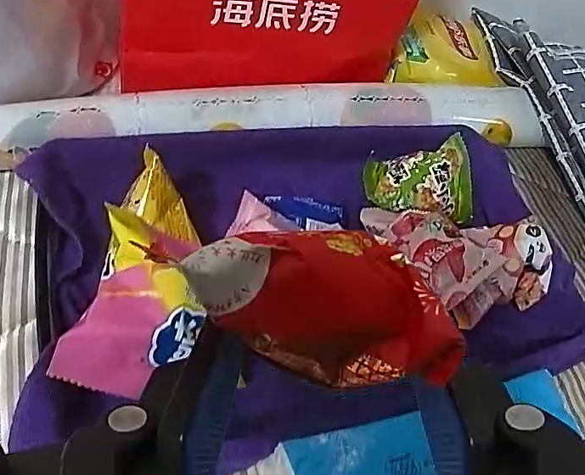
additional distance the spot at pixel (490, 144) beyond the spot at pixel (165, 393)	0.325 metres
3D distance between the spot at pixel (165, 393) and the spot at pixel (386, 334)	0.041 metres
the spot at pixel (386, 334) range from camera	0.091 metres
